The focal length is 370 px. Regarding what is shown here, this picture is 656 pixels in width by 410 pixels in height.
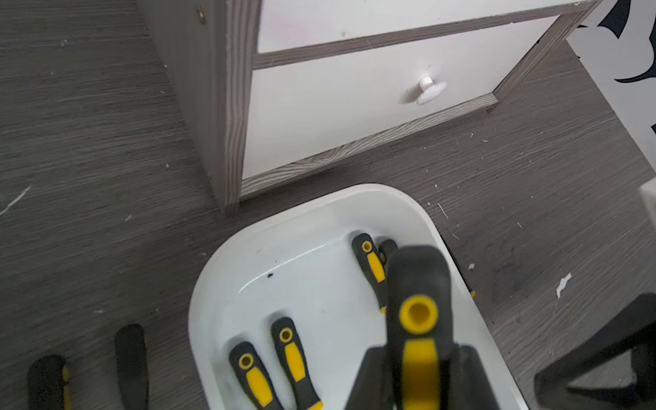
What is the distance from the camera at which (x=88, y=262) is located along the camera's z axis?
0.935 ft

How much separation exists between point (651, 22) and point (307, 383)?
66.0cm

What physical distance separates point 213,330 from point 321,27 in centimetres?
18.7

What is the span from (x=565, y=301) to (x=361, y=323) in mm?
218

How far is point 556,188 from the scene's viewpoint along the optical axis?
397 mm

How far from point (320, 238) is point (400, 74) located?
0.437 ft

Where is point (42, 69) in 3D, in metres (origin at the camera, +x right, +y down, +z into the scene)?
(-0.205, -0.098, 0.324)

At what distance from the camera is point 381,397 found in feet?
0.251

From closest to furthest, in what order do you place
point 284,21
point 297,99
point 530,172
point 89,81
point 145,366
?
point 284,21
point 297,99
point 145,366
point 89,81
point 530,172

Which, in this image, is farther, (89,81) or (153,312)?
(89,81)

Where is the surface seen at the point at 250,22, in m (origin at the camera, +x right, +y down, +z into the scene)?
(-0.028, -0.065, 0.145)

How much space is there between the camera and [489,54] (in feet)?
0.947

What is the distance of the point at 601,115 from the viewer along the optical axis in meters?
0.472

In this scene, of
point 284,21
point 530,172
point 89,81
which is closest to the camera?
point 284,21

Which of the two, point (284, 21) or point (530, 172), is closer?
point (284, 21)

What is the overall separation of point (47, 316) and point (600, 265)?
474mm

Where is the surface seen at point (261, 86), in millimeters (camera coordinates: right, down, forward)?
(-31, -55, 190)

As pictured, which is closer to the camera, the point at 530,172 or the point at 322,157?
the point at 322,157

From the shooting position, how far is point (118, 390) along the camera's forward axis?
26.5 centimetres

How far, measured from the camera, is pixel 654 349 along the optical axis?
16.8 cm

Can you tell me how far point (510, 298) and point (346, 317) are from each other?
16.1 centimetres

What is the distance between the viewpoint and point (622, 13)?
1.622 feet

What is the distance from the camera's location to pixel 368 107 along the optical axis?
0.276 m
